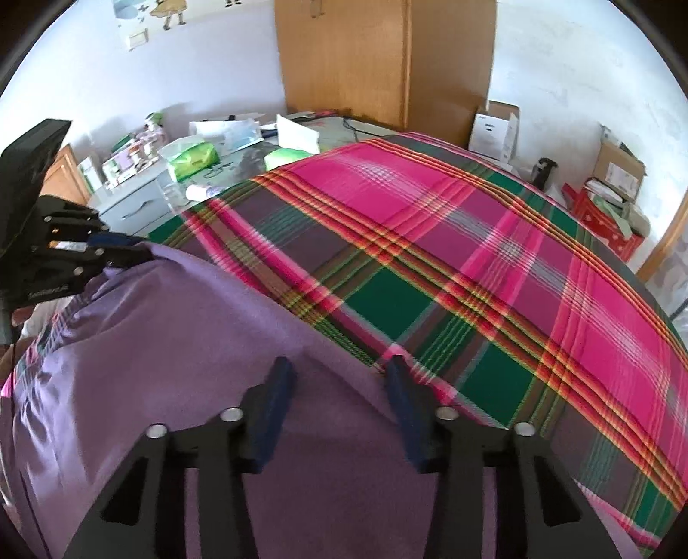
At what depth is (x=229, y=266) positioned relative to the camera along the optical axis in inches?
6.77

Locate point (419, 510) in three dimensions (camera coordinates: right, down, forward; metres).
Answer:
(0.032, 0.089, 0.079)

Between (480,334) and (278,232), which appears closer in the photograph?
(480,334)

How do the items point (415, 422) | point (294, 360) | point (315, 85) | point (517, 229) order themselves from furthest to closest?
point (315, 85) → point (517, 229) → point (294, 360) → point (415, 422)

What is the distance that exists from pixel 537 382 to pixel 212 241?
24.4cm

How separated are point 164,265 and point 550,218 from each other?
0.351m

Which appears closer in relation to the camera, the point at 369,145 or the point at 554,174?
the point at 369,145

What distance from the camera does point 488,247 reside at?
174 millimetres

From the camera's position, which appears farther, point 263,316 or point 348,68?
point 348,68

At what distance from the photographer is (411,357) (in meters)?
0.130

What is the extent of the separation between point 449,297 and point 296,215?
12.8 cm

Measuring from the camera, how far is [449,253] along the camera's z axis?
6.73 inches

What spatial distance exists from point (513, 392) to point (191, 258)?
215mm

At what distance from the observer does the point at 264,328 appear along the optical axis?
0.135 metres

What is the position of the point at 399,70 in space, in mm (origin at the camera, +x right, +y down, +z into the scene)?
(164, -653, 551)

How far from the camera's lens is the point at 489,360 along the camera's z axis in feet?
0.410

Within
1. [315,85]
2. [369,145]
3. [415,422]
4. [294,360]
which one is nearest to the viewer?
[415,422]

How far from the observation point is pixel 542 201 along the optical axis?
0.710ft

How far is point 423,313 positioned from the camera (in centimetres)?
14.5

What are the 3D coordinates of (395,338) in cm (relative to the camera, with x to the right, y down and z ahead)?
(2.8, 2.2, 13.7)

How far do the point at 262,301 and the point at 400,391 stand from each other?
8.5cm

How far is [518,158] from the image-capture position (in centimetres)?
84.9

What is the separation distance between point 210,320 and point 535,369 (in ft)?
0.623
